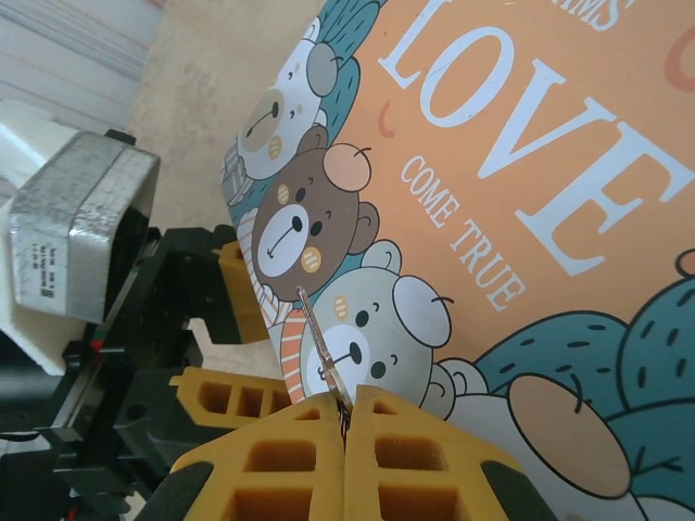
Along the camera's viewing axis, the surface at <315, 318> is 11.9 centimeters out.
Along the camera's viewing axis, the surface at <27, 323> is 12.3 centimeters out.
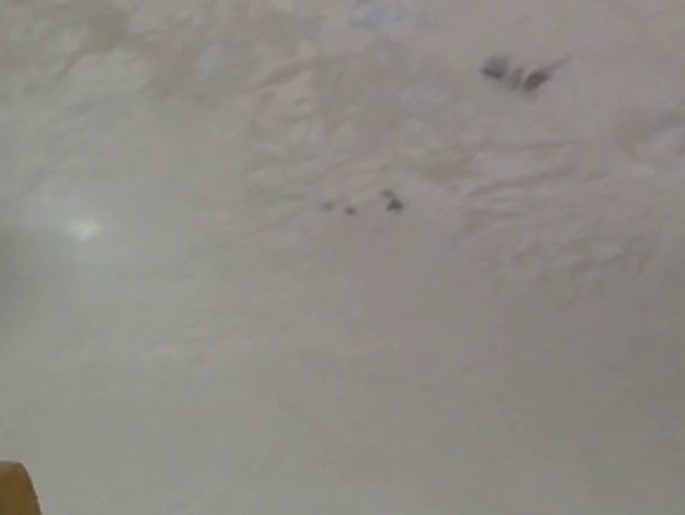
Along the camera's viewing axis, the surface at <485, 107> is 36.5 centimeters out.
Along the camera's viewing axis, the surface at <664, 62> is 35.0 centimeters out.
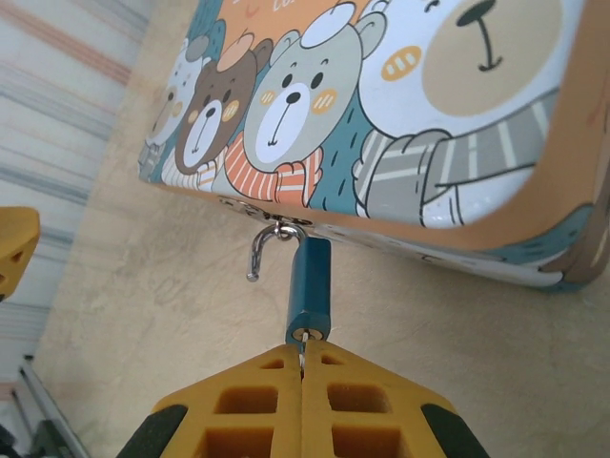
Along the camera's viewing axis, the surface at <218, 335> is 21.8 centimeters out.
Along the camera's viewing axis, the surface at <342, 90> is 8.5 centimeters out.
